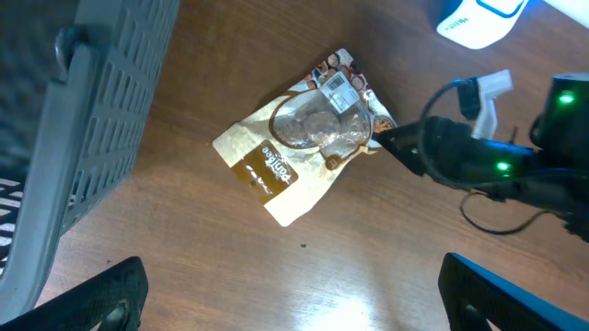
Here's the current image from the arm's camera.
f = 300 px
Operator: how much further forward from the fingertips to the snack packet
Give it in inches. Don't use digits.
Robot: twelve inches
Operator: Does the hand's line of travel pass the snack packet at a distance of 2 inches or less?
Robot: no
